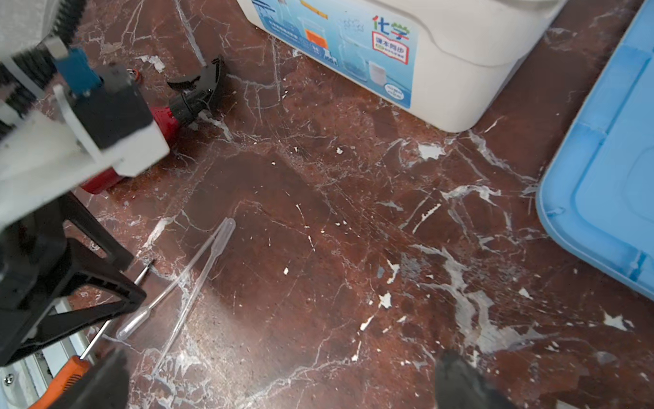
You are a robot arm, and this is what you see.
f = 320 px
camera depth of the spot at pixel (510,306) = 26 cm
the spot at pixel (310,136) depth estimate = 32 cm
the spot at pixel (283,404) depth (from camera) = 26 cm
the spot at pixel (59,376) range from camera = 26 cm
